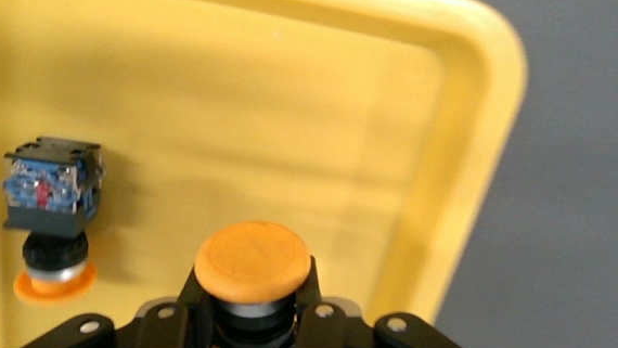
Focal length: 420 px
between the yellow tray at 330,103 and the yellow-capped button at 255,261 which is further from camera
The yellow tray
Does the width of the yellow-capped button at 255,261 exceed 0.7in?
Yes
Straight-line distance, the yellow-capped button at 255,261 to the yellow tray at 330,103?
98mm
